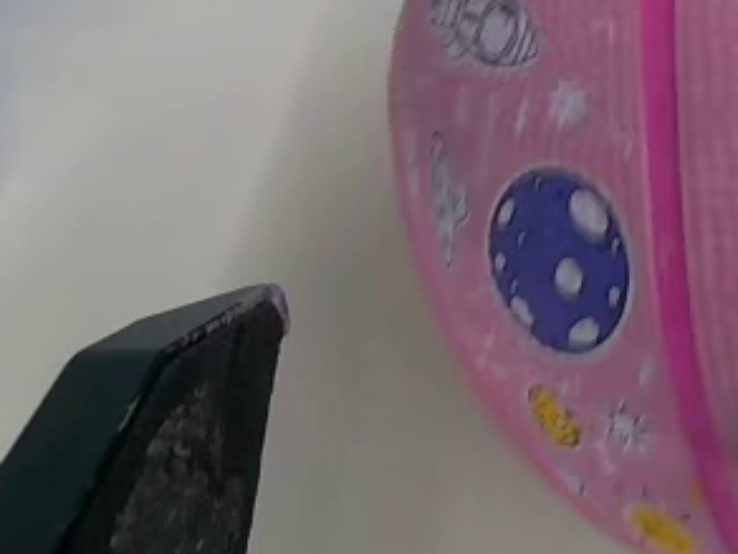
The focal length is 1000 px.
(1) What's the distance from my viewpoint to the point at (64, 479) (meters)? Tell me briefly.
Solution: Relative to the camera, the point at (64, 479) sits at a depth of 0.067 meters.
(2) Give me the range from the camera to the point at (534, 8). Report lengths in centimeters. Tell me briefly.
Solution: Looking through the camera, the point at (534, 8) is about 11.6 centimeters away.
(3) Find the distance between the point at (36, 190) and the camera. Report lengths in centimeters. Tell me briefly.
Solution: Relative to the camera, the point at (36, 190) sits at a depth of 34.8 centimeters.
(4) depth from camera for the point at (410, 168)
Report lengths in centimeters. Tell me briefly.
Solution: Relative to the camera, the point at (410, 168) sits at a depth of 14.3 centimeters.
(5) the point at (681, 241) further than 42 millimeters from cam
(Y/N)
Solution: Y
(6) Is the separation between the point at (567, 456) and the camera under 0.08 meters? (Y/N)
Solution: N
